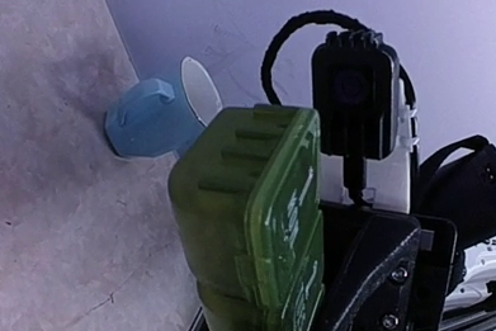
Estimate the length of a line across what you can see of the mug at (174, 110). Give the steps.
Actual span ~ 13.0 cm
Opposite edges: (110, 146), (216, 88)
Span in the image = sqrt((216 - 110)**2 + (146 - 88)**2) = 121 px
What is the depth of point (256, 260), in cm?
8.1
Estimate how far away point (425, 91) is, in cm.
60.8
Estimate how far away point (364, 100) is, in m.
0.192
